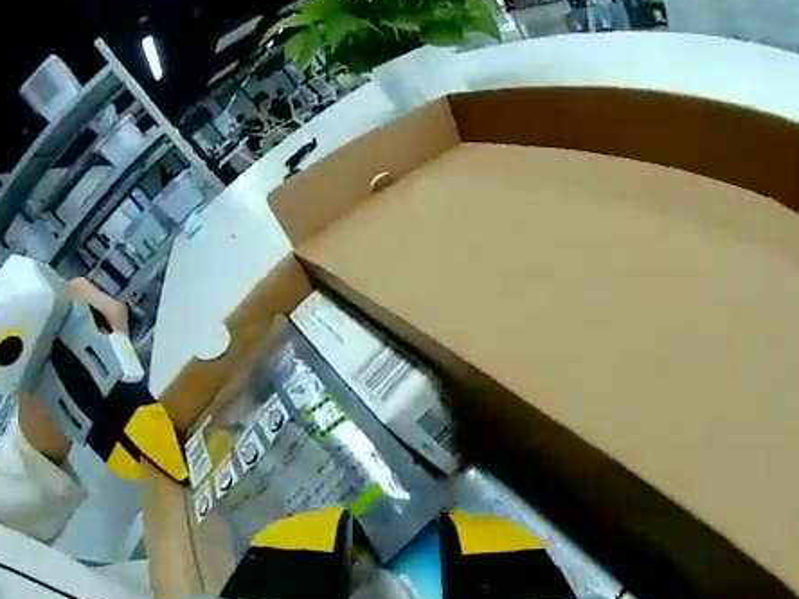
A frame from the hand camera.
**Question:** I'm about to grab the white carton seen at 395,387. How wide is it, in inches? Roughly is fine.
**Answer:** 1 inch.

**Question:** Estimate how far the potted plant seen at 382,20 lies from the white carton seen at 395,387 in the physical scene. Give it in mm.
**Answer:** 528 millimeters.

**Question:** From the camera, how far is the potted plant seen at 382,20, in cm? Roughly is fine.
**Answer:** 39 centimeters.

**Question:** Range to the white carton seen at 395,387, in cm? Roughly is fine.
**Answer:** 14 centimeters.

